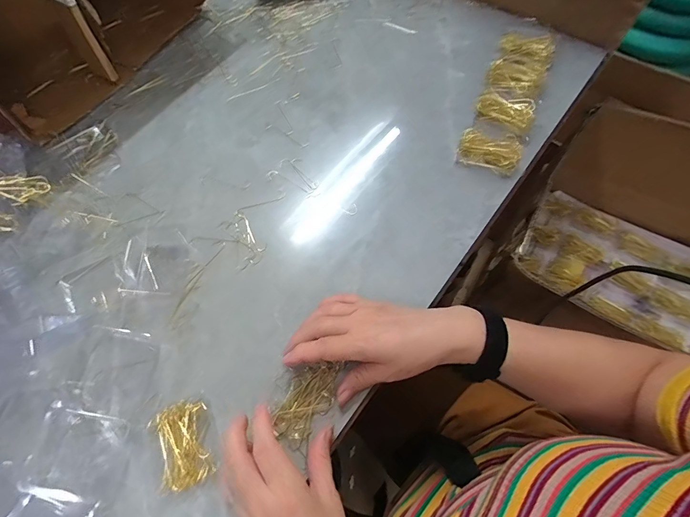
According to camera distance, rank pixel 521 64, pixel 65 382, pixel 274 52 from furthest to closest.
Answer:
pixel 274 52 → pixel 521 64 → pixel 65 382

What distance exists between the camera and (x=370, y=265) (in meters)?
0.424

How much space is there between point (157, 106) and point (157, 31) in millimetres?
180

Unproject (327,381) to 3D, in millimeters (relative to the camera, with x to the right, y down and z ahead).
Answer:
(-17, 120, 365)

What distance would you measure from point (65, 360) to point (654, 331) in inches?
34.22

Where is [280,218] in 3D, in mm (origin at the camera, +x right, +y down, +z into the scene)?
(-78, -48, 451)

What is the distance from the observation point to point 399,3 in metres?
0.625

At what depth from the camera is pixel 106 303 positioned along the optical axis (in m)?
0.415

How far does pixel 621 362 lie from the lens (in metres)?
0.329

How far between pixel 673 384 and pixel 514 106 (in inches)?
14.08

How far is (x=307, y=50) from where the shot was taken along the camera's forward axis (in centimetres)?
58.3

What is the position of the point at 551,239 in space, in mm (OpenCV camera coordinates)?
(402, -38, 727)

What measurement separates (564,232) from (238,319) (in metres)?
0.647

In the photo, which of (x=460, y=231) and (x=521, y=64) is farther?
(x=521, y=64)

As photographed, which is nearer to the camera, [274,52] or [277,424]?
[277,424]

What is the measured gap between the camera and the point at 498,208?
445 mm

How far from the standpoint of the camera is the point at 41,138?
0.509 metres

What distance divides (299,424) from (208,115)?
433 mm

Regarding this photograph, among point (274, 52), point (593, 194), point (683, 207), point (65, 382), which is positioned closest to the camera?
point (65, 382)

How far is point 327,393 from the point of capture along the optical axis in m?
0.361

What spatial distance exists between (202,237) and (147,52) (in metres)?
0.381

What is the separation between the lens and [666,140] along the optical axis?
59.4 cm

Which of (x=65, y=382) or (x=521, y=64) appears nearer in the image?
(x=65, y=382)
